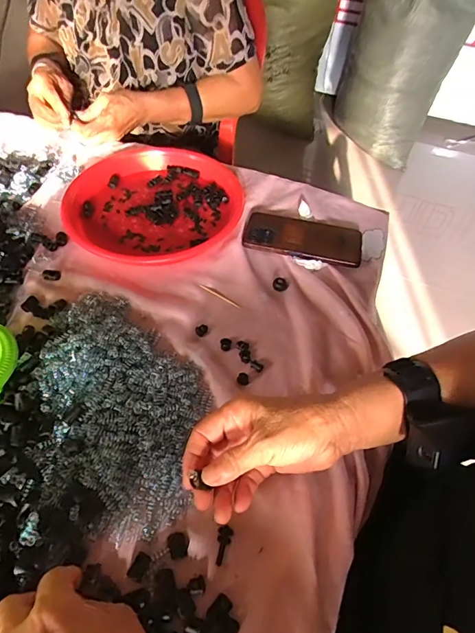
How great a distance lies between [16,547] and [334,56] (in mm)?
2048

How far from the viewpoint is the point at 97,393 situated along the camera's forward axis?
388 millimetres

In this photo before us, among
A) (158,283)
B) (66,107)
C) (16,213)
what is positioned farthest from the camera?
(66,107)

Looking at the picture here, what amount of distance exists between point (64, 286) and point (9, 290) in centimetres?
6.5

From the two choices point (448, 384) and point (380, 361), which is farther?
point (380, 361)

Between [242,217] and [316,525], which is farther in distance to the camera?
[242,217]

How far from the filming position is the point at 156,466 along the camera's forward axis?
14.31 inches

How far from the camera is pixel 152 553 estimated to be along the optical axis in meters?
0.331

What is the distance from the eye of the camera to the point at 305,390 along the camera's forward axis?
1.402ft

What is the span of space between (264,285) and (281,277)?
1.08 inches

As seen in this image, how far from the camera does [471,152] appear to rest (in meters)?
1.773

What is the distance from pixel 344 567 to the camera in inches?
12.37

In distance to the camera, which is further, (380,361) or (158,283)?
(158,283)

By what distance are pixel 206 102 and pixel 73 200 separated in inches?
15.94

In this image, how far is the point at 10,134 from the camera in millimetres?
701

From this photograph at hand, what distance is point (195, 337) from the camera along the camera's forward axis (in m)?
0.462

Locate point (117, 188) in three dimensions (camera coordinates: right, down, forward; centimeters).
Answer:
(-19.0, -20.1, 62.0)

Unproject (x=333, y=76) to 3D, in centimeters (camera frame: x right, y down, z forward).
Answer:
(44.0, -110.3, 181.0)

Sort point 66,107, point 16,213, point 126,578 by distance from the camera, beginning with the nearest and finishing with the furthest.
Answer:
point 126,578 < point 16,213 < point 66,107

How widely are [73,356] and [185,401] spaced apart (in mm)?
126

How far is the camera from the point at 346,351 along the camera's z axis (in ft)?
1.494

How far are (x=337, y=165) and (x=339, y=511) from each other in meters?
1.571

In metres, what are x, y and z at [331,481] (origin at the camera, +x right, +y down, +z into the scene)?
(0.084, 0.147, 0.349)
